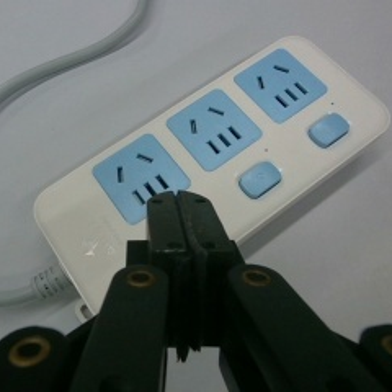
Let's figure out how wide the blue switch button seen at column 260, row 178 is.
[1] 57 millimeters
[2] 12 millimeters
[3] 26 millimeters
[4] 122 millimeters

[2]

What length does the blue switch button seen at column 260, row 178 have? (in millimeters)

17 millimeters

How far back from the lens is the white power strip seen at column 226, row 154?
[1] 354 millimeters
[2] 163 millimeters
[3] 240 millimeters
[4] 111 millimeters

[2]

Now find how far the white power strip seen at column 226, row 154 is from the blue switch button seen at column 260, row 178.
[1] 42 millimeters
[2] 19 millimeters

[2]

